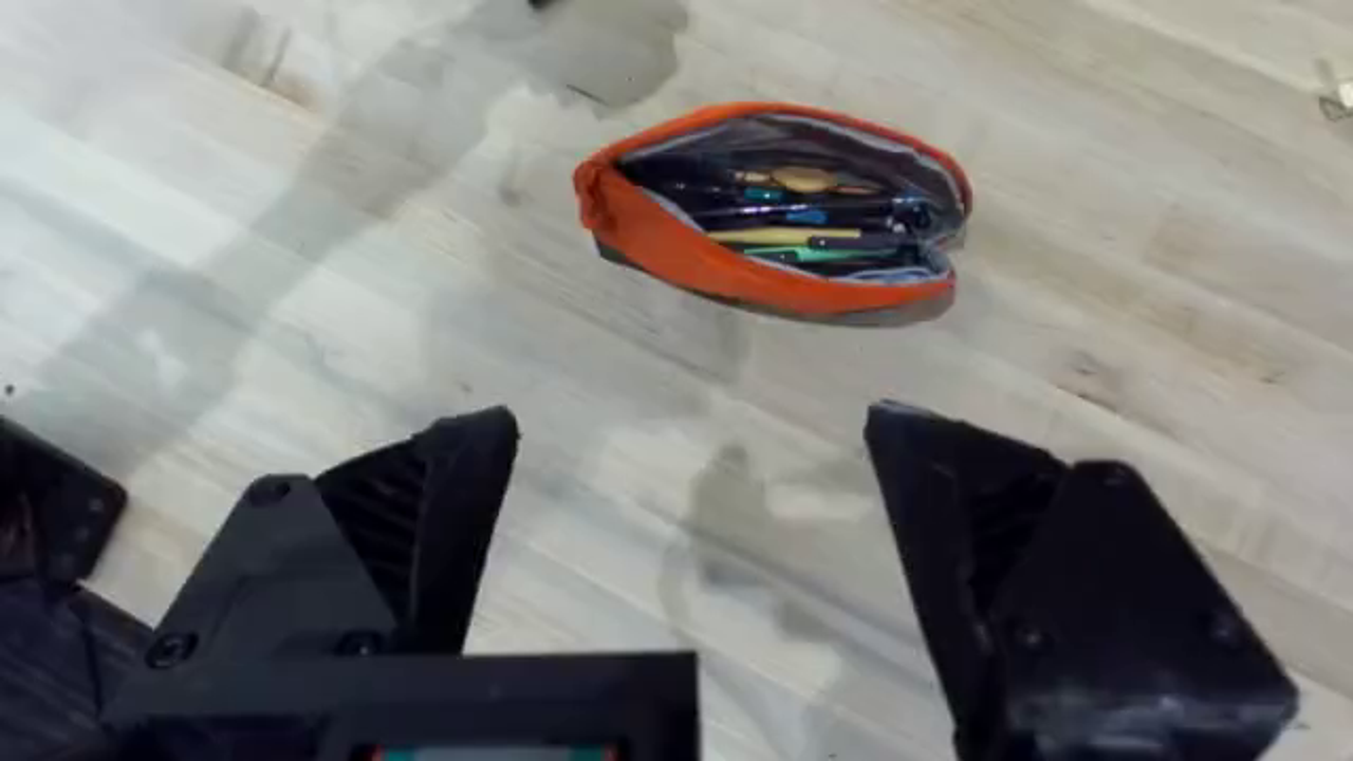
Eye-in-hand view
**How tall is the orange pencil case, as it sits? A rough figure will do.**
4 inches

